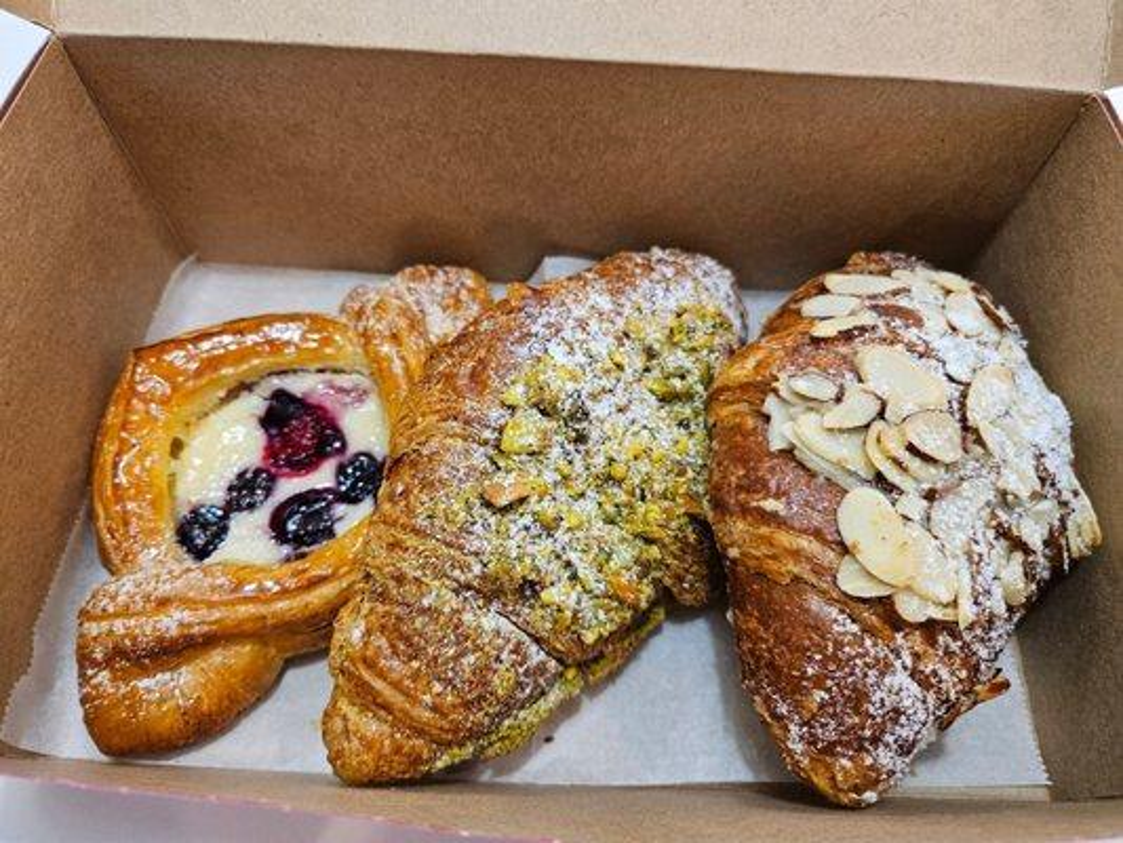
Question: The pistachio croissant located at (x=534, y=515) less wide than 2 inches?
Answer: Nope.

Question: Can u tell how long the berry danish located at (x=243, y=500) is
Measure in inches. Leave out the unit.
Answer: 6.3

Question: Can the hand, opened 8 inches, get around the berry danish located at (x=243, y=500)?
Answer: Yep.

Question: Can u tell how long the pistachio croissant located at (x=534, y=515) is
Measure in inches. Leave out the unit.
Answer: 6.1

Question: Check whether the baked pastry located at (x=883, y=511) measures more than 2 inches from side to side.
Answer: Yep.

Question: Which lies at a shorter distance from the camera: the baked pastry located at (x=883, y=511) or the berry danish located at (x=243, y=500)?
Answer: baked pastry

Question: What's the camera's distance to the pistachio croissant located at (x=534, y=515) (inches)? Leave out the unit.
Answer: 16.0

